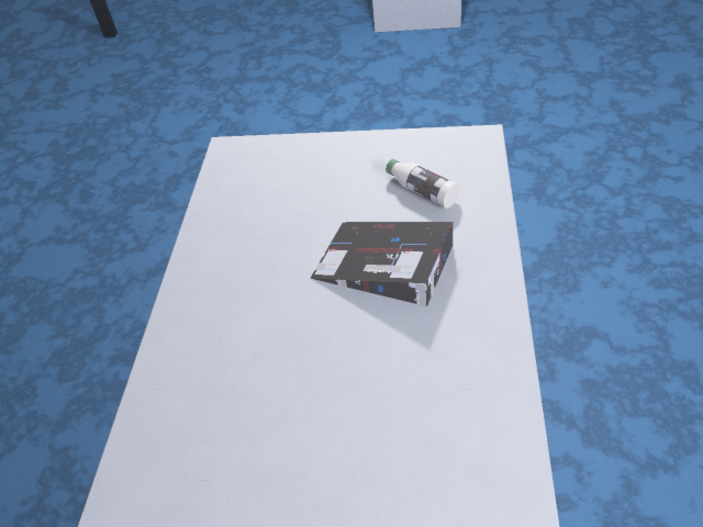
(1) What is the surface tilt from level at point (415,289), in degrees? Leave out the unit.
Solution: 89
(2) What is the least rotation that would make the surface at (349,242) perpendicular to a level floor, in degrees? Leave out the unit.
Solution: 75
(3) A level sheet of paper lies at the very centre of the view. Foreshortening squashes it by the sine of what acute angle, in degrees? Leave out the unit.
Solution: 46
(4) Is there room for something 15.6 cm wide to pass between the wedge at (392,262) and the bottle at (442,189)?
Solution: No
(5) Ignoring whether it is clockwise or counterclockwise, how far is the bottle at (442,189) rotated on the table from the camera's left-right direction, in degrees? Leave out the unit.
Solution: 43
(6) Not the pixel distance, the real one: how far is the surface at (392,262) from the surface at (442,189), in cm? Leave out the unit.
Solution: 19.5
